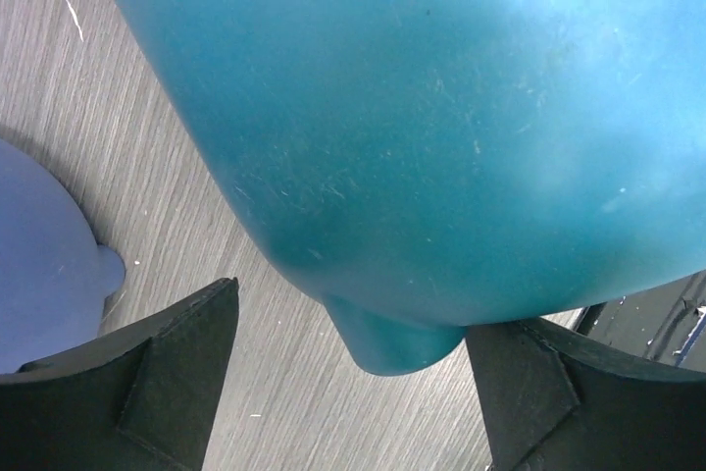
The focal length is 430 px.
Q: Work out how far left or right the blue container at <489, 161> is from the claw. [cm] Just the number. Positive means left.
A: -2.8
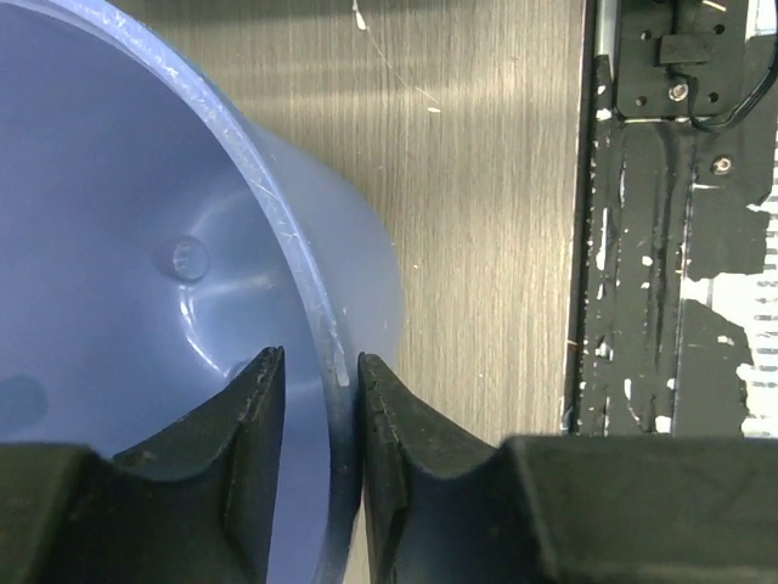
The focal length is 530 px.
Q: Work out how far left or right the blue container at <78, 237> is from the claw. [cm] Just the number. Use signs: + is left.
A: 11.3
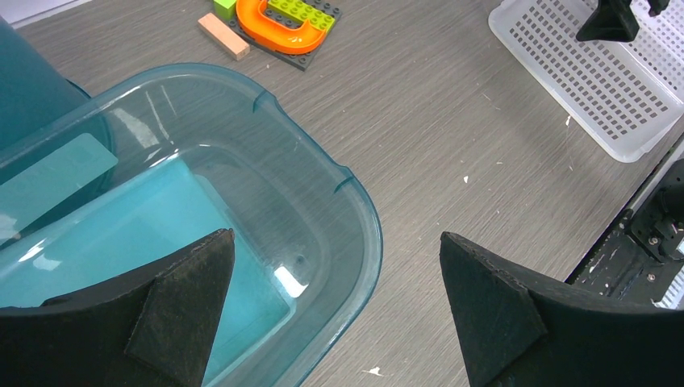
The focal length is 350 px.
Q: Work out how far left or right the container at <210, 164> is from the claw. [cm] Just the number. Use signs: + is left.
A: 13.8
